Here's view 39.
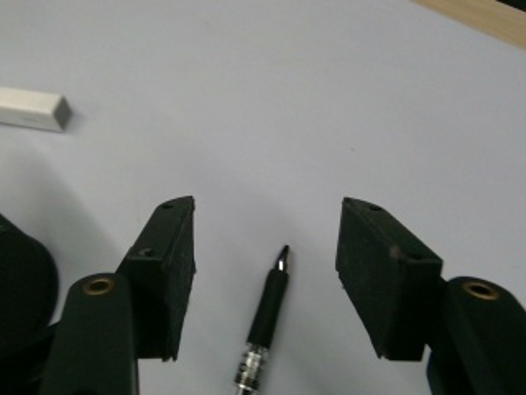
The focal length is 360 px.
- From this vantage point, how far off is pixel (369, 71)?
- I'd estimate 28.3 cm.
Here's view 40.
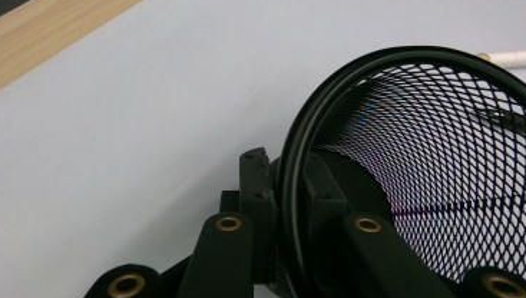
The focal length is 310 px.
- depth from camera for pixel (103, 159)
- 21.0 cm from the camera.
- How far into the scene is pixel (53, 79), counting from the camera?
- Close to 23.3 cm.
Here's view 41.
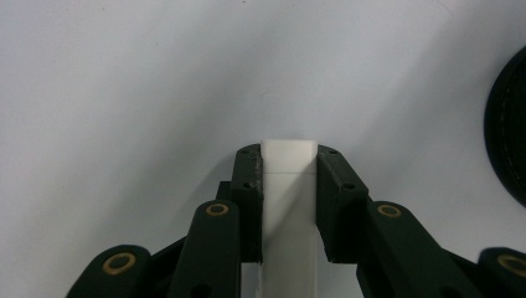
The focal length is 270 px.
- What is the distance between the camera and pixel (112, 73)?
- The camera is 11.6 cm from pixel (112, 73).
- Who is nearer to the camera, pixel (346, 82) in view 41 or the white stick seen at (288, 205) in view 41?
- The white stick seen at (288, 205) in view 41 is closer to the camera.
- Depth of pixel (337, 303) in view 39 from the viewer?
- Maybe 18.9 cm.
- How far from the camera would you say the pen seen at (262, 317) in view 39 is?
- That's 17.3 cm.
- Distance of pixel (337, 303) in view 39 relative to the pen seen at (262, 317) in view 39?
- It comes to 4.2 cm.
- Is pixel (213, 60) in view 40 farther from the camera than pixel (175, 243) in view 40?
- Yes
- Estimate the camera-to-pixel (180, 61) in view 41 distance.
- Approximately 11.5 cm.
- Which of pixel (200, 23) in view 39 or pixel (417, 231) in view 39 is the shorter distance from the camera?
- Pixel (417, 231) in view 39 is nearer.
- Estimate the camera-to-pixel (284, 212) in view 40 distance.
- Approximately 8.3 cm.
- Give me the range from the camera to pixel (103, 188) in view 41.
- It's roughly 11.4 cm from the lens.
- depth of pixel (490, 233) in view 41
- Around 11.1 cm.
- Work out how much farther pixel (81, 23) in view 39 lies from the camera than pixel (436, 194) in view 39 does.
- Close to 7.5 cm.
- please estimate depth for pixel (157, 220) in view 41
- Approximately 11.4 cm.
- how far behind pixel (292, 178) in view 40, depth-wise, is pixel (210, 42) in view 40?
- Around 16.8 cm, I think.
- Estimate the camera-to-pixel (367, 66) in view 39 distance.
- About 28.6 cm.
